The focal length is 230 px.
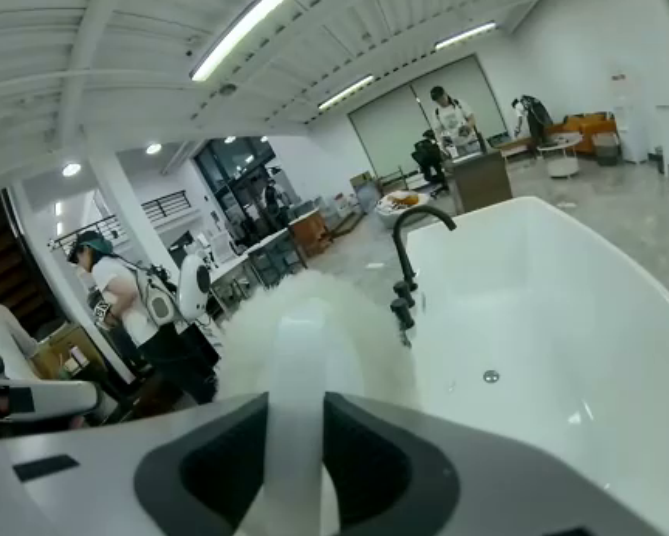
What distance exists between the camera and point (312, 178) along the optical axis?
6177 mm

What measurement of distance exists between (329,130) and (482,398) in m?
6.229

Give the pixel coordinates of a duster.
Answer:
(299, 346)

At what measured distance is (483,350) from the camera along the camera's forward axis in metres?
0.945

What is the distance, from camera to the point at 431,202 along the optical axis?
11.852 feet

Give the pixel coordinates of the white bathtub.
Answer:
(606,346)

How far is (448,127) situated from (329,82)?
9.512ft

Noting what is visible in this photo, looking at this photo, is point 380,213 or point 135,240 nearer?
point 135,240

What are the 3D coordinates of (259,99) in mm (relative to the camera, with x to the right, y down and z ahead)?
(-1177, -2872, 3388)

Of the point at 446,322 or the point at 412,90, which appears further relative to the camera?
the point at 412,90

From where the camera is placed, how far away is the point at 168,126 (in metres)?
2.402

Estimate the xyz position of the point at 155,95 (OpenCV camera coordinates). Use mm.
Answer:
(-1879, -1968, 1819)

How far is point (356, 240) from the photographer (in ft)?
13.322

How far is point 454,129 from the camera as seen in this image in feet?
7.666

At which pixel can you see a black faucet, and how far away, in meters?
[406, 270], 0.821 meters

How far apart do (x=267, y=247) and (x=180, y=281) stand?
2045 mm

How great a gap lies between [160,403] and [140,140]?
9.750 ft

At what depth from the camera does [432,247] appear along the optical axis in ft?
4.305

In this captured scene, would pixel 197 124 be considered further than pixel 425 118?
No

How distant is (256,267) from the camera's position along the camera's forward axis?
309.5 centimetres
